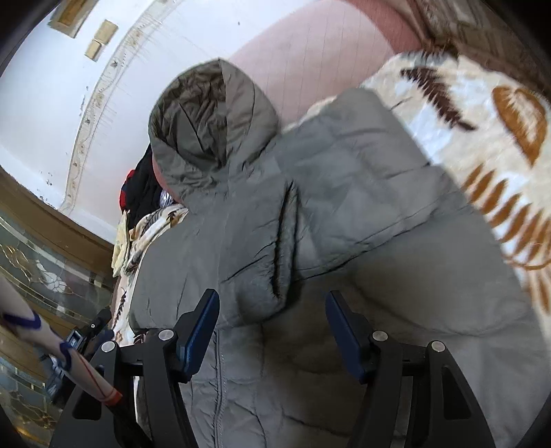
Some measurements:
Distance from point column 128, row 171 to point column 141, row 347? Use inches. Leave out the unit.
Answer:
40.5
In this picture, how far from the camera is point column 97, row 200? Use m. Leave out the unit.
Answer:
0.909
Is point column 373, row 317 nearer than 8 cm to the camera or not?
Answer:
no
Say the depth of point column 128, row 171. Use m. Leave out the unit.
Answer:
0.796
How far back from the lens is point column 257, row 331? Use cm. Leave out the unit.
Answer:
17.6
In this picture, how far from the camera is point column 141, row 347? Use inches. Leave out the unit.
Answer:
2.6
